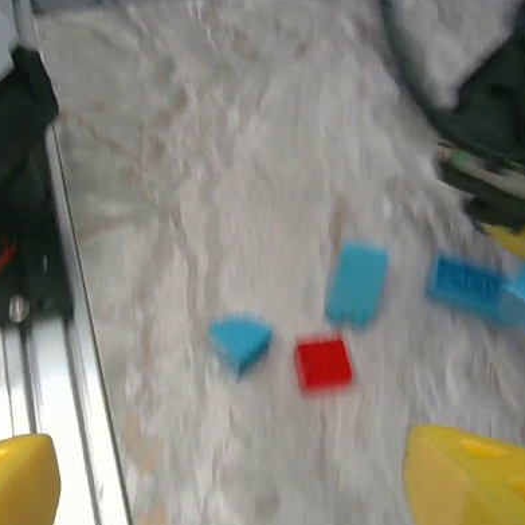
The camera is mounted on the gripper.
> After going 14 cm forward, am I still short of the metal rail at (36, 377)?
yes
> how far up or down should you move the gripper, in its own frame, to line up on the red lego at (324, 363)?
The up/down offset of the red lego at (324, 363) from the tool axis, in the gripper's frame, is 13.9 cm down.
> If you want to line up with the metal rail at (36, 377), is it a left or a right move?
Looks like left.
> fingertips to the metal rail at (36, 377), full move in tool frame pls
It's 12.6 cm to the left, 15.1 cm down and 21.2 cm forward in the gripper's frame.
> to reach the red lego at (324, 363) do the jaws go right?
yes
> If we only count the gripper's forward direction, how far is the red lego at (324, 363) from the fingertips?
Approximately 21.2 cm.
